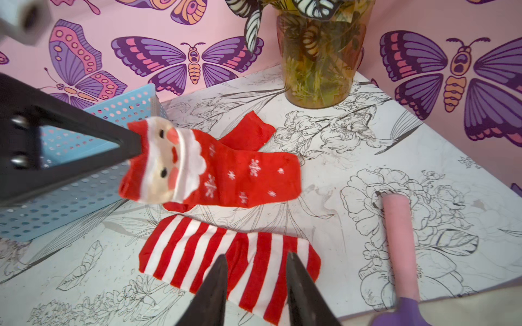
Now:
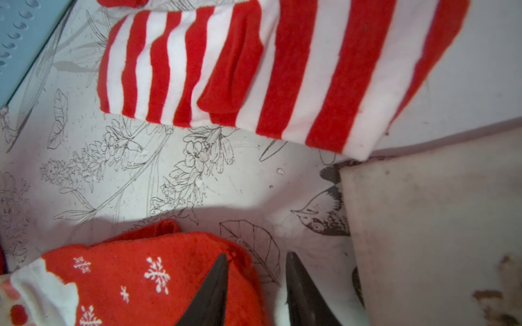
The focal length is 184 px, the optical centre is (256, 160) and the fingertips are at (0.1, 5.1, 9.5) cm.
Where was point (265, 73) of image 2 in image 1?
[247, 274]
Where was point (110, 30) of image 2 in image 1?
[162, 218]
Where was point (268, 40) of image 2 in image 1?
[250, 260]
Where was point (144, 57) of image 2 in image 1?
[181, 243]
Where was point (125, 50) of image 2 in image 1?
[170, 235]
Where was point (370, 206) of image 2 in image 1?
out of view
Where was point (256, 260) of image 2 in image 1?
out of view
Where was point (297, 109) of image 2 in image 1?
[260, 296]
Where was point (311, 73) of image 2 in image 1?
[267, 280]
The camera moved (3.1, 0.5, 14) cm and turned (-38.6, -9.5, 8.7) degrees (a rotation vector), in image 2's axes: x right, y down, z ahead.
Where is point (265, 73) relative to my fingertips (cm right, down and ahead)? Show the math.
Match in image 1: (247, 274)
Lens distortion: small, but non-square pixels can throw off triangulation
Depth ≈ 9.5 cm
Right of the camera ≈ 0.5 cm
Down from the camera ≈ -4.2 cm
Offset = (right, down, depth) - fingertips = (0.5, -4.2, 9.5) - (0.1, 5.1, 9.5) = (0.4, -9.3, 0.0) cm
Between the fingers? no
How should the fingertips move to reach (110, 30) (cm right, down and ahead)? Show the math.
Match in image 1: (162, 218)
Lens distortion: small
Corrected for the turn = (162, 218) rotated by (38.6, 9.5, -8.7) degrees = (198, 101)
Parallax in x = 198 - 110 = 88 px
Pixels from centre = 198 - 256 = -58 px
Depth = (focal length · move right - pixels from centre · move ahead) / parallax = (184 · 3.1 - (-58) · 14) / 88 = (570.4 - (-812)) / 88 = 1382.4 / 88 = 15.7 cm
Right of the camera ≈ -12.5 cm
Down from the camera ≈ -10.4 cm
Offset = (right, down, depth) - fingertips = (-12.5, -10.4, 15.7) - (0.1, 5.1, 9.5) = (-12.6, -15.5, 6.2) cm
Between the fingers? no
